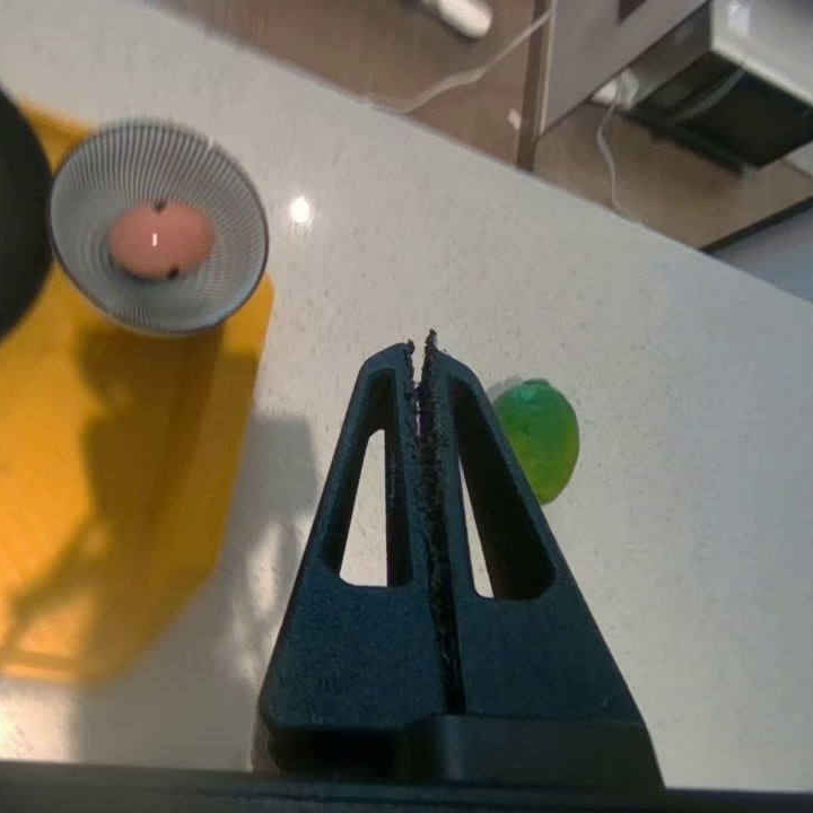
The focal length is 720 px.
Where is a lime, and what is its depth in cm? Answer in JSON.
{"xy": [534, 410], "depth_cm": 46.4}
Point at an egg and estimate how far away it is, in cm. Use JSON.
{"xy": [163, 233], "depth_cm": 39.2}
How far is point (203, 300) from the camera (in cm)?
39.5
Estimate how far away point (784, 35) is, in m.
1.734
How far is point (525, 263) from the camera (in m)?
0.555
